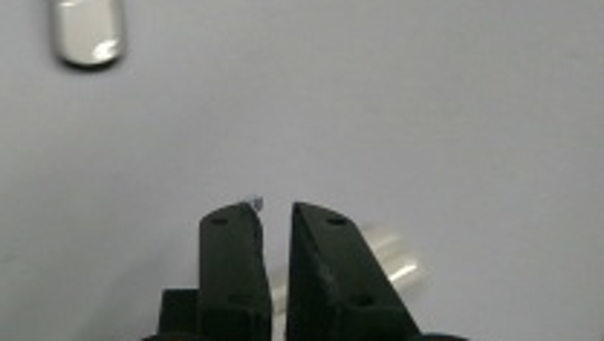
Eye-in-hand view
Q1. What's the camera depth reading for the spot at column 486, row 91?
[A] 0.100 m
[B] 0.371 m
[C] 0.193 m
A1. C

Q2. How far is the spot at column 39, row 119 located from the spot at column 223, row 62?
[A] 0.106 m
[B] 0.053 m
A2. B

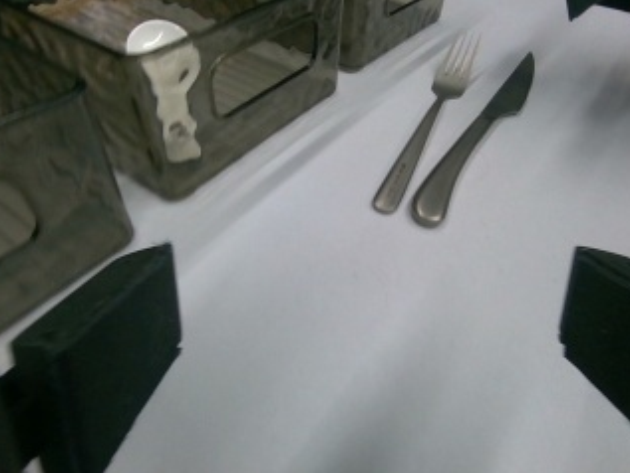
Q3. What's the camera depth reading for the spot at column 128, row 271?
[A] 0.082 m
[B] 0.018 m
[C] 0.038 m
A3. A

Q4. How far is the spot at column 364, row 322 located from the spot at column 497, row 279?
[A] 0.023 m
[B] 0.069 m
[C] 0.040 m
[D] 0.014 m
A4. B

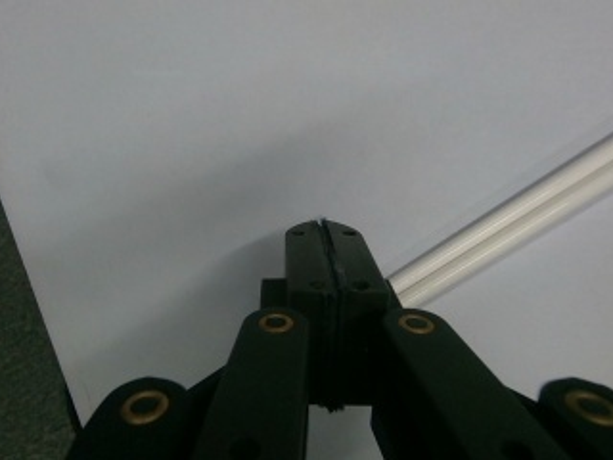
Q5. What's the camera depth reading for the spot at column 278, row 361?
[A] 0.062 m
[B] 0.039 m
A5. A

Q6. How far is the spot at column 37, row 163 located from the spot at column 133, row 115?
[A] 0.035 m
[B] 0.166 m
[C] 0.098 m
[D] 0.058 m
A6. A

